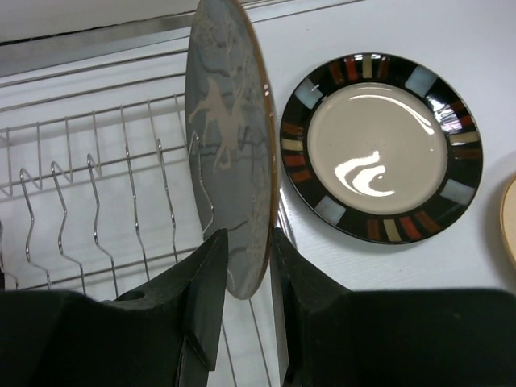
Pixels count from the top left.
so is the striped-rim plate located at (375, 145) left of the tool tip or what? no
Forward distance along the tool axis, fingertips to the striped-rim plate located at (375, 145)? 19.4 centimeters
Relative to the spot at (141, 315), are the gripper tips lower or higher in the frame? higher
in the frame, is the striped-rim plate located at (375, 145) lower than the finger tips no
